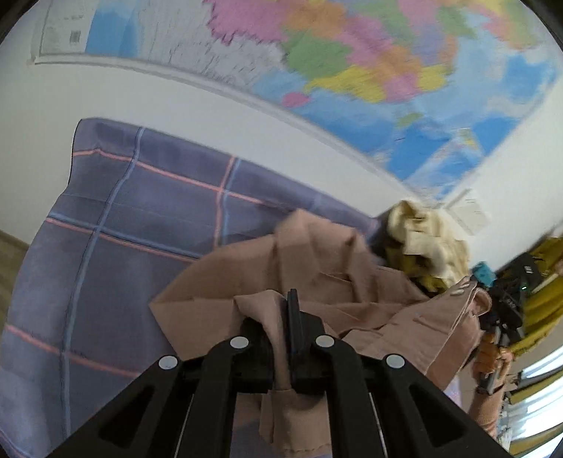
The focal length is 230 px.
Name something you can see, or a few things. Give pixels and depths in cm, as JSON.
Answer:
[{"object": "coloured map", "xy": [370, 59], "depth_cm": 21.6}, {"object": "purple checked cover", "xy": [129, 222], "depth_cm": 22.8}, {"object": "large beige-pink garment", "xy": [315, 267], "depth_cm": 30.0}]

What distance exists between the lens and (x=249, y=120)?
11.68 inches

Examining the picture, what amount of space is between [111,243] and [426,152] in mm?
488

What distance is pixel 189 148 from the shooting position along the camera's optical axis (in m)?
0.303

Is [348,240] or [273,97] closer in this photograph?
[273,97]

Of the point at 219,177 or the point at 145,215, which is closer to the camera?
the point at 145,215

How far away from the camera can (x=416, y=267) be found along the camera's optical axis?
1.341 ft

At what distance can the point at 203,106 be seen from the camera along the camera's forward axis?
0.272 meters

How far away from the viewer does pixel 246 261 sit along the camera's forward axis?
25.4 centimetres

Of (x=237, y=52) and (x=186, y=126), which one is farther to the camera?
(x=186, y=126)

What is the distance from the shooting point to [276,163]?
35.1cm

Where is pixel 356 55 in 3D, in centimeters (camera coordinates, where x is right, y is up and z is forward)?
(9.5, 22.0, 21.4)

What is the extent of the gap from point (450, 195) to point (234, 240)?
1.531ft

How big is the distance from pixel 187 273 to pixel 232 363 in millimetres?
170

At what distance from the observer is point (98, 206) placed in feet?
0.697

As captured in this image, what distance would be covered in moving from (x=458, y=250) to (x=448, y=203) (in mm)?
140

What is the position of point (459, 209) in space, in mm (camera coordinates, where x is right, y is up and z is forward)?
(444, 52, 441)

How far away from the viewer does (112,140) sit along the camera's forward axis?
258mm
